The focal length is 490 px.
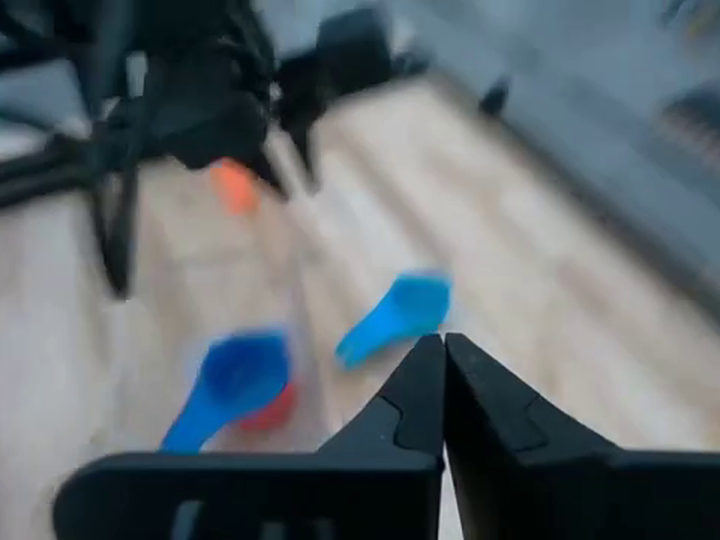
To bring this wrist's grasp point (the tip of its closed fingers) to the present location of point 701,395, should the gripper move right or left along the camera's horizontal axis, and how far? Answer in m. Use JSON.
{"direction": "right", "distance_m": 0.325}

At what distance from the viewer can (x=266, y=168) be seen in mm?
343

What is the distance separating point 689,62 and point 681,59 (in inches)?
1.73

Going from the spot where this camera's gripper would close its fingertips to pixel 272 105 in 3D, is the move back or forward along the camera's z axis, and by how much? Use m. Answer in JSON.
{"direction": "forward", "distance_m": 0.184}

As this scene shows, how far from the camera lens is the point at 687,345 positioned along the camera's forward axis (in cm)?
49.5

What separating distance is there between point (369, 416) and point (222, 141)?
0.217 meters

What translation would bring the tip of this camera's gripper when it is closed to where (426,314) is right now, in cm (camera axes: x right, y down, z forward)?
(5.3, 2.8, 40.4)

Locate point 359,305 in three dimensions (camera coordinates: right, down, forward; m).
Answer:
(0.000, 0.040, 0.553)

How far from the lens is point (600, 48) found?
257.8 centimetres

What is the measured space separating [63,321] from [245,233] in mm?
222

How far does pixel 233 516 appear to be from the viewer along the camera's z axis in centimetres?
3.5

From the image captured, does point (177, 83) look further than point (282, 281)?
No

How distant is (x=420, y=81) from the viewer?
841 millimetres

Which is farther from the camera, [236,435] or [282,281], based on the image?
[282,281]

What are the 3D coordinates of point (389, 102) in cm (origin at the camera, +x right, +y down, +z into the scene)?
(5.0, -27.6, 80.2)

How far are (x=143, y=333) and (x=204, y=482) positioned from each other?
562mm

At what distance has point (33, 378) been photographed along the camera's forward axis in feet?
1.707

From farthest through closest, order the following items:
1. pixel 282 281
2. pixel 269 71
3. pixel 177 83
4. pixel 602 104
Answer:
1. pixel 602 104
2. pixel 282 281
3. pixel 269 71
4. pixel 177 83

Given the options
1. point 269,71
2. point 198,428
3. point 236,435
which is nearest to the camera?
point 269,71

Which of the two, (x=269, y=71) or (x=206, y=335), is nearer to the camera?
(x=269, y=71)

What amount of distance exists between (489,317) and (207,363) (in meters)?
0.296

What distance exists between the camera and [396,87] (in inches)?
32.72

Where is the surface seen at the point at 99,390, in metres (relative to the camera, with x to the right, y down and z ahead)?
(-0.260, 0.122, 0.506)

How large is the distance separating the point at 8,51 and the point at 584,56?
8.464 feet

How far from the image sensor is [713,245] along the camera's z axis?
166.0 centimetres

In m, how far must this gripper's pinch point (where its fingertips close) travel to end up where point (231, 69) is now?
0.198

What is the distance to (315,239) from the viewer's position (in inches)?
24.41
